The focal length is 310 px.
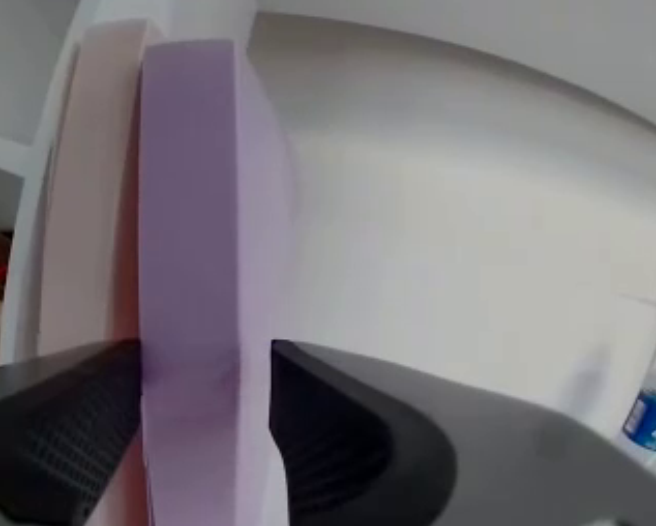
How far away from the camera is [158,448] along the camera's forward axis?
0.341 ft

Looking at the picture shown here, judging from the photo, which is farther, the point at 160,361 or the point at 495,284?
the point at 495,284

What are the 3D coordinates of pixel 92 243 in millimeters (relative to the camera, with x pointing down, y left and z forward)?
(-4, 87, 95)

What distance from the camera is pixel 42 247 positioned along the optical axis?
0.112 m

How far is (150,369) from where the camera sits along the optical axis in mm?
98

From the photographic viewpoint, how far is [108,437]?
0.073 meters

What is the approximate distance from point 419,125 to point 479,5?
0.484 feet

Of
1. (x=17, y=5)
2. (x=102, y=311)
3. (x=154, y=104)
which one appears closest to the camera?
(x=154, y=104)

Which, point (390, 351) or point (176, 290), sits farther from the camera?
point (390, 351)

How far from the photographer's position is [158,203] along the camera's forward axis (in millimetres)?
92

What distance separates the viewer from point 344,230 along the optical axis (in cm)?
38.2

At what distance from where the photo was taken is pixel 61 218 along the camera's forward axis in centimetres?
9.2

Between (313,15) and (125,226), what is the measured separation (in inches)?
14.20

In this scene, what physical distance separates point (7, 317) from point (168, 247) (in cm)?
11.9

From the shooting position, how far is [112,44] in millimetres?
85

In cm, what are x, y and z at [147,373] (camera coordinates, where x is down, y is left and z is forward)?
(4.2, 6.0, 9.8)

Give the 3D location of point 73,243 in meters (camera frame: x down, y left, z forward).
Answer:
(-0.003, 0.096, 0.094)

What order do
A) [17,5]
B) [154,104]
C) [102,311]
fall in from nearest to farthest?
1. [154,104]
2. [102,311]
3. [17,5]

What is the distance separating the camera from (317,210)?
1.242 ft

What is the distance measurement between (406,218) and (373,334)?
0.141 meters

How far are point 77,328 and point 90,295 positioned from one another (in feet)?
0.056
